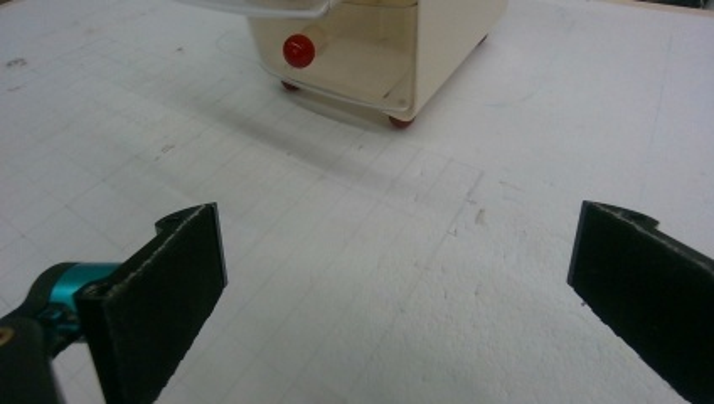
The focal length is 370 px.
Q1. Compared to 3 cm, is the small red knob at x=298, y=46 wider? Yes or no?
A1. no

